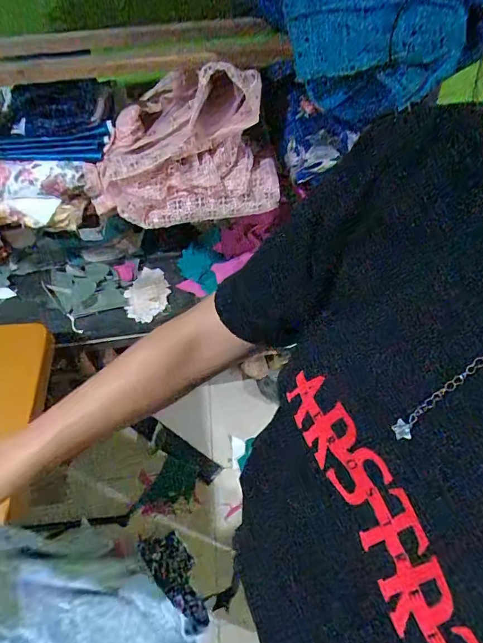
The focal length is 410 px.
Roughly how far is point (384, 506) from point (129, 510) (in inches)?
47.08

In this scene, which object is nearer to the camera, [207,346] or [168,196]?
[207,346]

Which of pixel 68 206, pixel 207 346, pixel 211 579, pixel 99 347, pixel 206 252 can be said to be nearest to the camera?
pixel 207 346

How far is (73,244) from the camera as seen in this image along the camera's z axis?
41.24 inches

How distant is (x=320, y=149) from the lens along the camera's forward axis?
67.5 centimetres

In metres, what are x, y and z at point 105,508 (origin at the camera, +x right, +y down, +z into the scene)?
(-0.400, 0.548, 1.204)

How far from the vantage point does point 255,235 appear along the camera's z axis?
3.366ft

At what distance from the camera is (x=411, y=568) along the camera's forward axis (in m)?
0.178

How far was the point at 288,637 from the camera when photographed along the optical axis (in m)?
0.391

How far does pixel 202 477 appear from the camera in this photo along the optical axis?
1.311 m

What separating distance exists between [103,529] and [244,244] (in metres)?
0.887

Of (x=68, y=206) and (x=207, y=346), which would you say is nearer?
(x=207, y=346)

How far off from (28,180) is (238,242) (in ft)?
1.592

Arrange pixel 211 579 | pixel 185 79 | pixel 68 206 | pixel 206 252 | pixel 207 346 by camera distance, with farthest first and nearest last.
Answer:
pixel 211 579, pixel 206 252, pixel 68 206, pixel 185 79, pixel 207 346

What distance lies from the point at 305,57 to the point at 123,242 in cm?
65.6

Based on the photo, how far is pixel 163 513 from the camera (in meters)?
1.224

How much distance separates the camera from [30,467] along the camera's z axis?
35.7cm

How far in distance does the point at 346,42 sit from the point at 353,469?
1.767 feet

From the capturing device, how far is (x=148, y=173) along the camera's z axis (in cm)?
67.6

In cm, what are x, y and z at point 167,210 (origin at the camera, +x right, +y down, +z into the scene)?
(-12.8, -19.1, 70.7)

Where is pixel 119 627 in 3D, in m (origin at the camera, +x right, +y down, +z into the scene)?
(-0.218, 0.545, 0.731)

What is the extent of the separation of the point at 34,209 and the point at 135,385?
0.512 metres

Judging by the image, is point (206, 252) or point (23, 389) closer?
point (206, 252)
